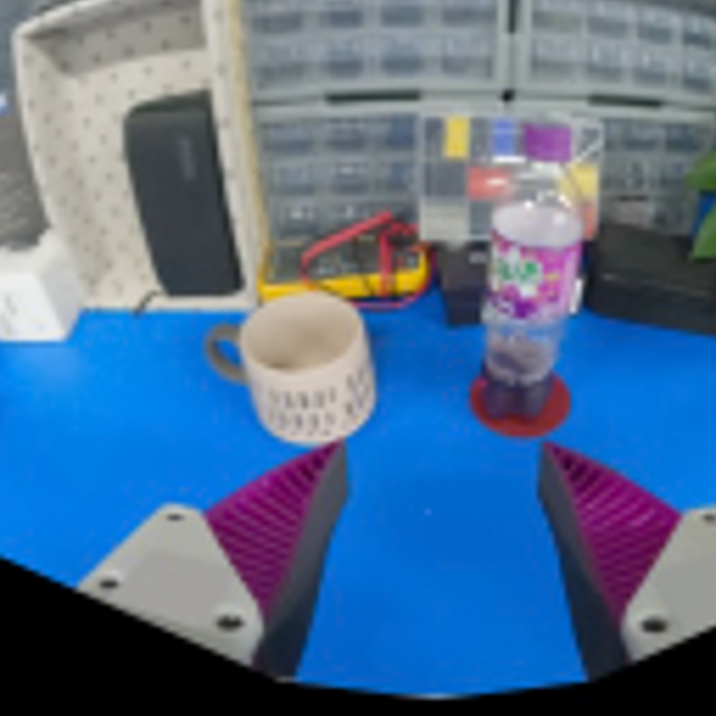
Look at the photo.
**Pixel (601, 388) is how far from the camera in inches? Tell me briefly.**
Depth: 15.7in.

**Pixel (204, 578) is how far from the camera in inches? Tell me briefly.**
Depth: 3.5in.

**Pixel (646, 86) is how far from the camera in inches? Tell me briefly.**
Depth: 16.1in.

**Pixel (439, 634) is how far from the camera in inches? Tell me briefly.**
Depth: 10.7in.

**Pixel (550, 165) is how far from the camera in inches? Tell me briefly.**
Depth: 9.7in.

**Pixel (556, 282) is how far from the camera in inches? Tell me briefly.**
Depth: 11.1in.

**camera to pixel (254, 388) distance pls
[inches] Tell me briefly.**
Approximately 14.4in.

